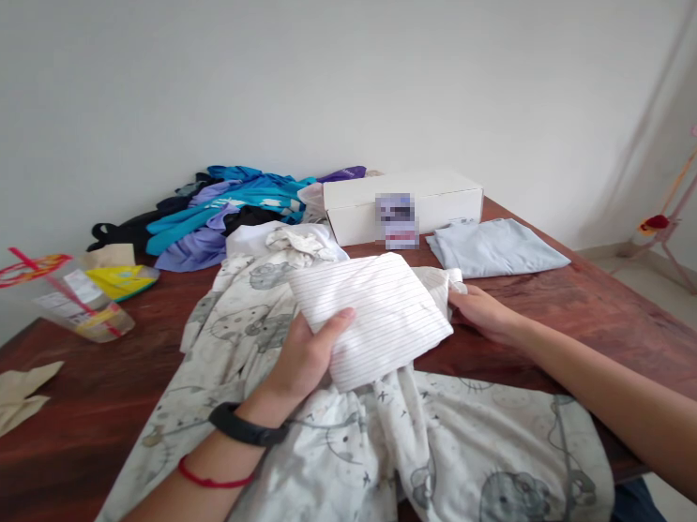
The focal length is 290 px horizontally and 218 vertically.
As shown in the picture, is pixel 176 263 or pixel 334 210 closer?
pixel 334 210

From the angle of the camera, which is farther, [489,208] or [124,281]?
[489,208]

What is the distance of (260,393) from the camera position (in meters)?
0.300

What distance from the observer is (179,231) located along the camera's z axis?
69.9 cm

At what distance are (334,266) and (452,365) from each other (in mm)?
218

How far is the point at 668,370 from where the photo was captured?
30.0 cm

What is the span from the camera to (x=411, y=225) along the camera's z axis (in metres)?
0.580

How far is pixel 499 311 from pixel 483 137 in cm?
98.6

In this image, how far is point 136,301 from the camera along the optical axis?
64.9cm

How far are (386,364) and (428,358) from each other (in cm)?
9.8

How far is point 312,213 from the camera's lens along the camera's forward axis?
2.520ft

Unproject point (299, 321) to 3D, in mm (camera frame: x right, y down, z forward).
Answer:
(-47, 81, 324)

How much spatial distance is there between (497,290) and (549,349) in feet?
0.576

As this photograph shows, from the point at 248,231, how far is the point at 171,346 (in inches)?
11.47

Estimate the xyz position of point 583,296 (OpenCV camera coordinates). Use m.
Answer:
(0.365, 0.075, 0.407)

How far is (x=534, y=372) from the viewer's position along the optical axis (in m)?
0.332

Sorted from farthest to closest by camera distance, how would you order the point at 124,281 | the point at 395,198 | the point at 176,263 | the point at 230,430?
the point at 176,263, the point at 124,281, the point at 395,198, the point at 230,430

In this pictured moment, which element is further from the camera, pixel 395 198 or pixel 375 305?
pixel 395 198

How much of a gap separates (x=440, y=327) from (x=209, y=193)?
2.469ft

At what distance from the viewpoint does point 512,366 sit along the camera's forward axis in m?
0.346

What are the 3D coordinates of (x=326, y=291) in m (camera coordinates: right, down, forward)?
(-0.020, 0.042, 0.323)

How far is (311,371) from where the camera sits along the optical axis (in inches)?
11.33

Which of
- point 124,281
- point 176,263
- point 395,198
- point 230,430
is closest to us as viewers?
point 230,430
